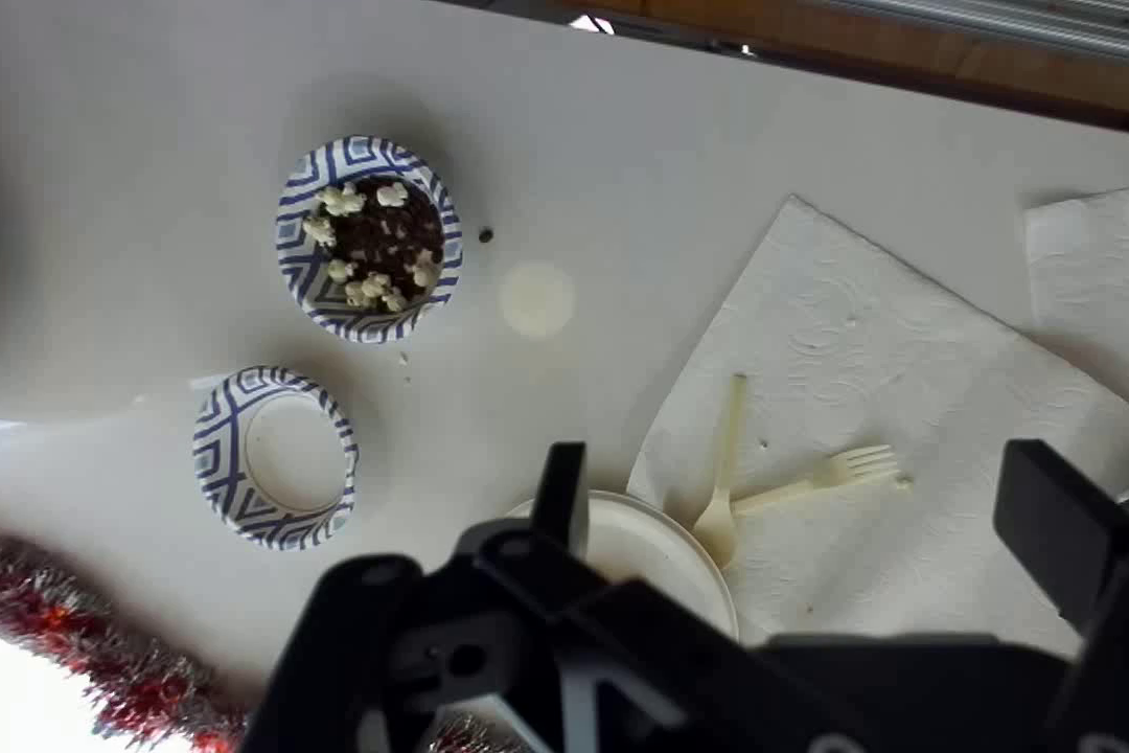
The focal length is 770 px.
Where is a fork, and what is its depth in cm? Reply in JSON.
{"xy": [867, 463], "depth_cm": 54.5}
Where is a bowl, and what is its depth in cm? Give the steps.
Location: (355, 158)
Edge pixels: (324, 144), (410, 331)
Size in the image = √((410 - 324)² + (331 - 144)²) = 206 px
Real size ≈ 15.2 cm
Depth = focal length · real size / size in the image = 770 · 15.2 / 206 = 56.8 cm
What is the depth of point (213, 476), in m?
0.637
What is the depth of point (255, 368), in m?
0.639
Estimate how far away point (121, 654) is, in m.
0.699
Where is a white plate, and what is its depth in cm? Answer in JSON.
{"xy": [639, 545], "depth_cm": 58.4}
